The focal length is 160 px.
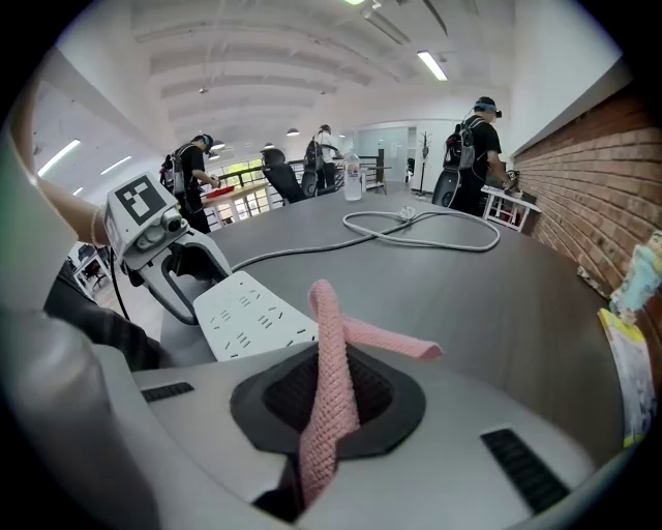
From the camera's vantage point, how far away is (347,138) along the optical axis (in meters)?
4.614

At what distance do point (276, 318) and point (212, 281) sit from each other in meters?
0.177

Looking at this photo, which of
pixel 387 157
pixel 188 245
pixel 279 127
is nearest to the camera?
pixel 188 245

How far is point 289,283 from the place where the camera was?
0.224 metres

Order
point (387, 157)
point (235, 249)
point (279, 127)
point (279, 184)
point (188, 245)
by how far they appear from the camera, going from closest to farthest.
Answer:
point (188, 245) → point (235, 249) → point (279, 184) → point (279, 127) → point (387, 157)

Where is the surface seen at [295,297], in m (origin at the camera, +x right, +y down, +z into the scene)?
(-0.049, 0.045, 0.199)

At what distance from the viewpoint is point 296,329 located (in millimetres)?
127

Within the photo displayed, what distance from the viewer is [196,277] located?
22.9 cm

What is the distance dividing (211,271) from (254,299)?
123 mm

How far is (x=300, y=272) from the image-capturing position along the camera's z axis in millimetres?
243

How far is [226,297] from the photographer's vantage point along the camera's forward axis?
6.44 inches

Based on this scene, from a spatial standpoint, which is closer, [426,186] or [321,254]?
[321,254]

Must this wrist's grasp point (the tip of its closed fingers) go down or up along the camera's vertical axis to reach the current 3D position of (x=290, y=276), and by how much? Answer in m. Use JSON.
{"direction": "up", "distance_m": 0.032}

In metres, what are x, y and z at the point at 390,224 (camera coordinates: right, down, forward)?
(0.147, -0.100, 0.378)

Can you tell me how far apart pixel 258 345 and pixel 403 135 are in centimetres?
621.9

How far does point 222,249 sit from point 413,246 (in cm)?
43.2

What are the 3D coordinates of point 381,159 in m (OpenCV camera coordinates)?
(1.559, -3.329, 4.367)

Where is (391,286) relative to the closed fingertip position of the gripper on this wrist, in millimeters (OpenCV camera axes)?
(86, -22, 95)

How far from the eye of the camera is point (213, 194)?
1.580 m

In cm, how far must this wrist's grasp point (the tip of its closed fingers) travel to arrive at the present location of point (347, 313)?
7.1

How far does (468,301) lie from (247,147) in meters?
5.767

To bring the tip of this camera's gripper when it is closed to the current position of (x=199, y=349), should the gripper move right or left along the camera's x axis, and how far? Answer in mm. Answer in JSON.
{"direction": "left", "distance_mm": 148}

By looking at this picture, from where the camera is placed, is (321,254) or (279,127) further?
(279,127)

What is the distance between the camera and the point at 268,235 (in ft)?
1.254

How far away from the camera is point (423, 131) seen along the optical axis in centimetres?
336.1

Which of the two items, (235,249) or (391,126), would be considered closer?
(235,249)

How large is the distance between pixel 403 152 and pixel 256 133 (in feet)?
15.617
